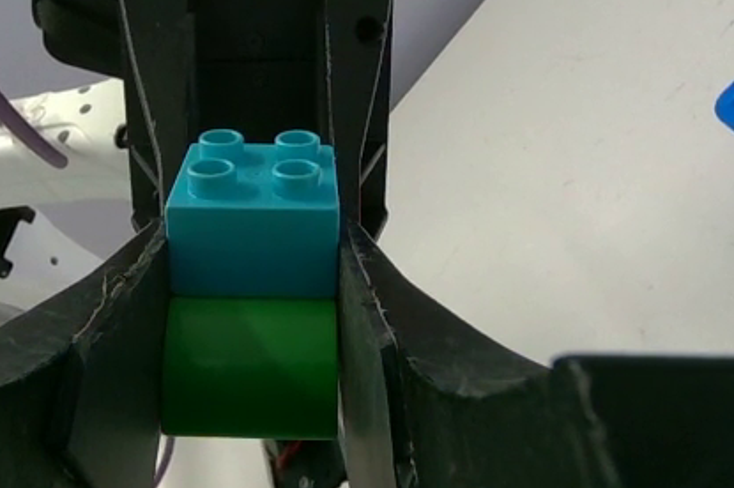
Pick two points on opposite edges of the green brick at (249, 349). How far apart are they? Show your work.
Real size ≈ 2.3 cm
Opposite edges: (248, 436), (251, 299)
Apparent size = √((251 − 248)² + (436 − 299)²) = 137 px
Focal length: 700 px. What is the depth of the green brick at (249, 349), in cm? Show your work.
Depth = focal length × real size / apparent size = 700 × 2.3 / 137 = 11.8 cm
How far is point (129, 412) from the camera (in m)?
0.096
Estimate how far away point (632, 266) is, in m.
0.464
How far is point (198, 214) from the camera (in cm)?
12.3
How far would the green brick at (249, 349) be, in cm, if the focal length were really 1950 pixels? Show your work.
Depth = focal length × real size / apparent size = 1950 × 2.3 / 137 = 32.7 cm
